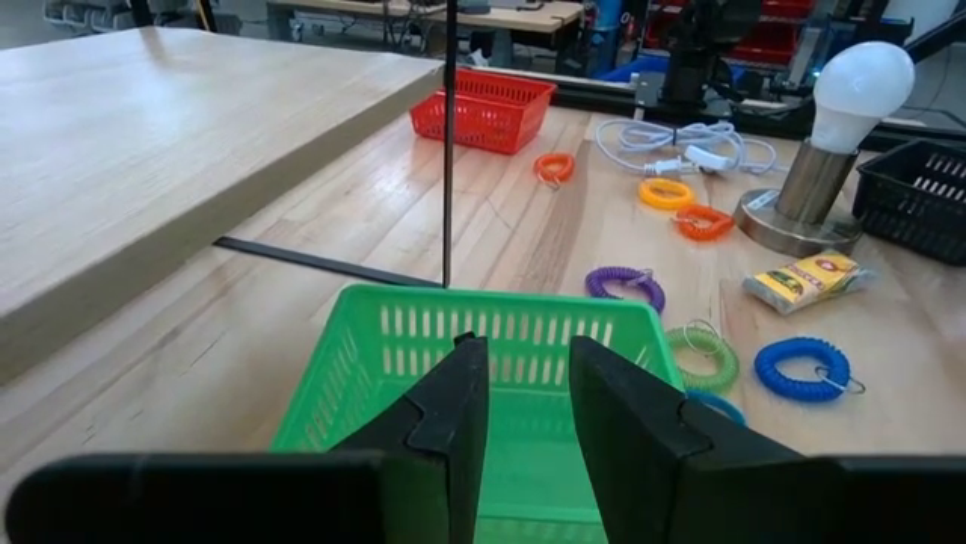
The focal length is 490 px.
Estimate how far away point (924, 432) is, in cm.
25.8
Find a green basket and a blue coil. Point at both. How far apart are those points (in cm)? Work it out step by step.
Green basket: pixel (394, 325), depth ~ 25.0 cm
Blue coil: pixel (809, 392), depth ~ 26.9 cm
Offset across the image ~ 23.0 cm
Depth offset = 26.9 - 25.0 = 1.9 cm
Total distance = sqrt(offset across the image**2 + depth offset**2) = sqrt(23.0**2 + 1.9**2) = 23.1 cm
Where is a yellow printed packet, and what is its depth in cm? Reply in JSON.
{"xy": [826, 274], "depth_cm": 34.4}
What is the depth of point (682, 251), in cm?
39.7
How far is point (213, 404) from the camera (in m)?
0.256
